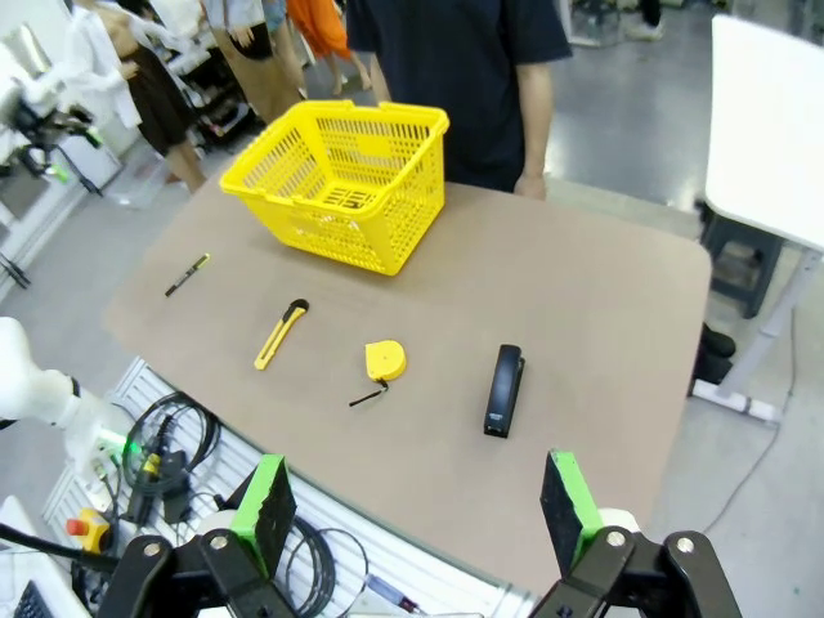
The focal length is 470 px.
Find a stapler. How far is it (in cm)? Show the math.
Position in the image: (502, 390)
Edge pixels: (495, 435), (514, 345)
Size in the image = sqrt((514 - 495)^2 + (435 - 345)^2) = 92 px
True size: about 11.8 cm
Distance = focal length * true size / size in the image = 470 * 11.8 / 92 = 60.3 cm
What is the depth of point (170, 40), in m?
2.045
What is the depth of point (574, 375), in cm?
61.6
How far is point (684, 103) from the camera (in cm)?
228.4
